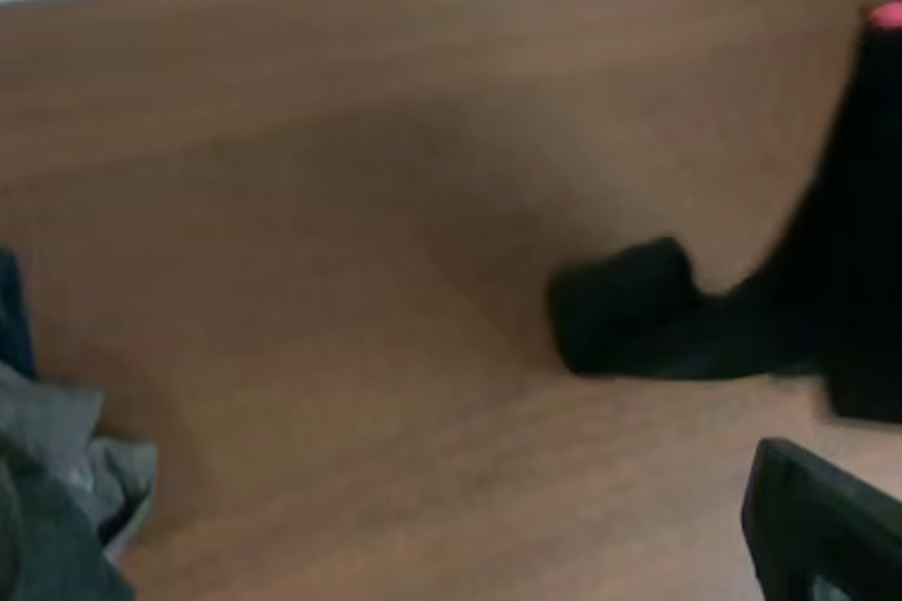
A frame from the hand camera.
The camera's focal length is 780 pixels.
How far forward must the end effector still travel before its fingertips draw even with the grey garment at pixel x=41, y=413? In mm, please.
243 mm
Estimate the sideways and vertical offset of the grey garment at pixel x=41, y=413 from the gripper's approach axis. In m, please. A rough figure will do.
0.18 m left / 0.20 m down
